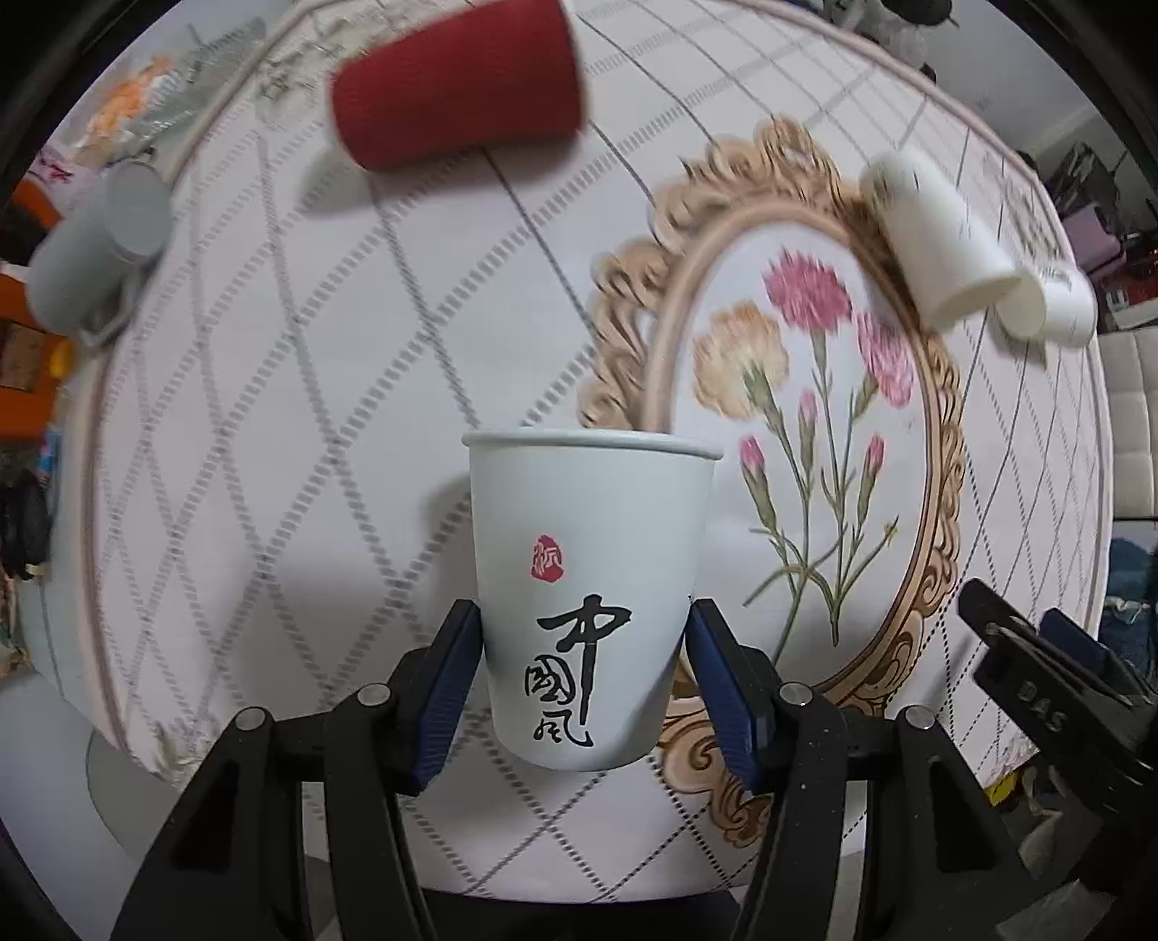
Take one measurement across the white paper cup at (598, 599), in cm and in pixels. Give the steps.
Real size ≈ 5.0 cm
Edges: (478, 599), (690, 599)
Apparent size = 690 - 478 = 212 px
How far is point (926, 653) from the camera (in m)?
0.178
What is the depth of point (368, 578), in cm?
16.0
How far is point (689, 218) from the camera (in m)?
0.173
